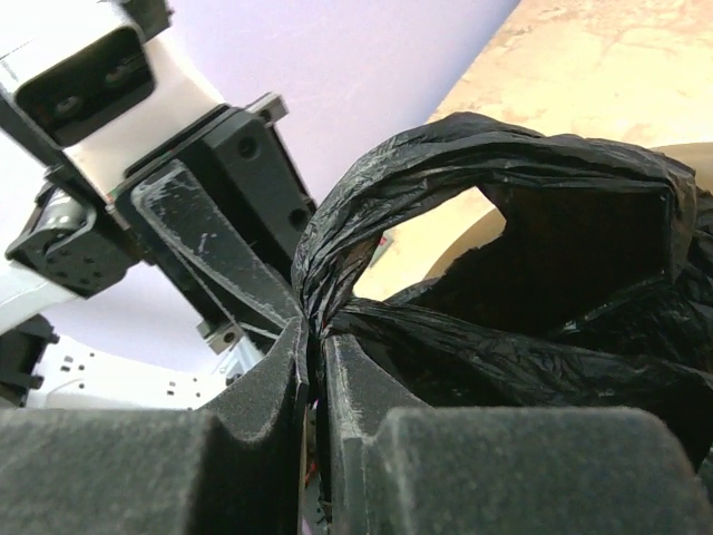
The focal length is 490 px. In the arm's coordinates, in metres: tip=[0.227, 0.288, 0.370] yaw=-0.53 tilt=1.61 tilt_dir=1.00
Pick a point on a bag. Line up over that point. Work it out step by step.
Bag: at (595, 312)
Where the gripper would land: below the picture
Gap right in the picture ~ 0.058 m
Gap up in the picture ~ 0.025 m
Picture right, in the arm's axes = (cos(yaw), sin(yaw)) = (cos(-0.53), sin(-0.53)) = (0.863, -0.506)
Picture up, in the arm's axes = (-sin(yaw), cos(yaw)) = (0.506, 0.863)
Move = gap right * picture right + gap up * picture up = 0.058 * (0.863, -0.506) + 0.025 * (0.506, 0.863) = (0.063, -0.008) m
Target = tip + move = (0.227, 0.288) + (0.063, -0.008) = (0.290, 0.280) m
Distance to move = sqrt(0.063**2 + (-0.008)**2) = 0.064 m
Lined up before moving (within 0.02 m)? 0.064 >= 0.02, so no
